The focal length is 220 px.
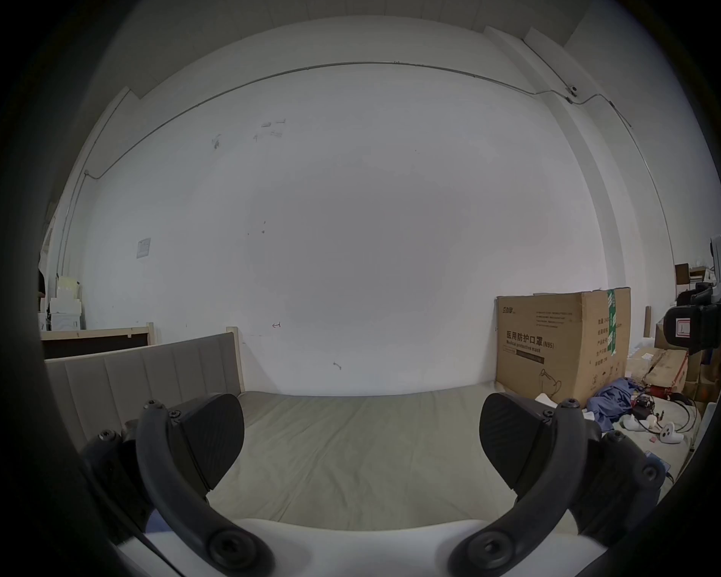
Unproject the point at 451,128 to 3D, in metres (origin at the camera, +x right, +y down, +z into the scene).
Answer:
(0.647, -1.149, 1.168)

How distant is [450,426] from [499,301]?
2.449 feet

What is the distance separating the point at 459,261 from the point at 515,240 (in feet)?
1.458

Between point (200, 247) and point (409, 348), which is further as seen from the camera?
point (200, 247)

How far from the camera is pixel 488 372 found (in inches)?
41.79

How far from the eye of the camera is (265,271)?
3.778 ft

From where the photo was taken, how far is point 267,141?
48.20 inches

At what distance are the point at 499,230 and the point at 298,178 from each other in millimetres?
1275

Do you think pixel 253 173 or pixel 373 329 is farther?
pixel 253 173

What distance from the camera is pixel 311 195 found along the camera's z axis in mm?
1174

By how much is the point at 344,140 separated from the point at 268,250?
858 mm

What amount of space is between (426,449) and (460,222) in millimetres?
1134

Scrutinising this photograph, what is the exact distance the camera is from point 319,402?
0.982 metres

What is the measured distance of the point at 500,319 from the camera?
41.26 inches

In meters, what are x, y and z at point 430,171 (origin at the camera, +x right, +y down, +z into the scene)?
(0.427, -0.719, 1.154)

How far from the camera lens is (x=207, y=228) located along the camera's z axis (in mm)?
1189

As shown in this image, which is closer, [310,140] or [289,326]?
[289,326]

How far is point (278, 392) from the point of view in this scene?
3.590ft

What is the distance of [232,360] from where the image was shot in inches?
40.14

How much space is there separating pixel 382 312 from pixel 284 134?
4.598ft

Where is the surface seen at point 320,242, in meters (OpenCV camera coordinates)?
(-0.221, -0.254, 1.151)
